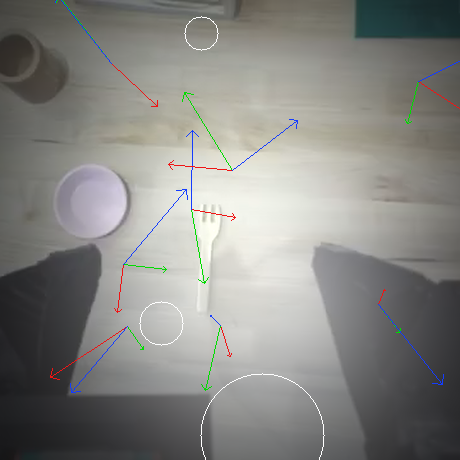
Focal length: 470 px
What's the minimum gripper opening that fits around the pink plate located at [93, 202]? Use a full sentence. In reality, the pink plate located at [93, 202] is 8.3 centimetres wide.
